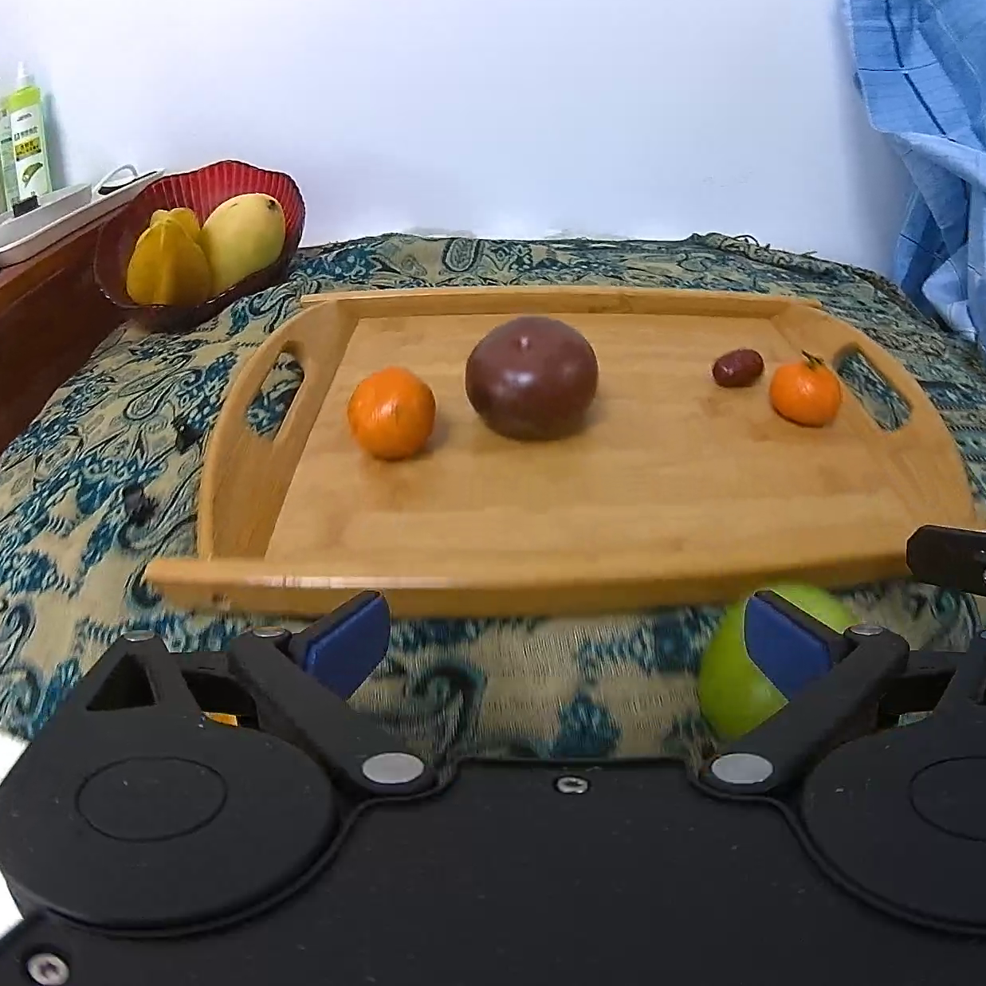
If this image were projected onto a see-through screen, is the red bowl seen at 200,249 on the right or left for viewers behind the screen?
right
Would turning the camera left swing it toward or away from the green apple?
away from
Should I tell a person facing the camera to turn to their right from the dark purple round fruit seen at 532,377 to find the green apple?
no
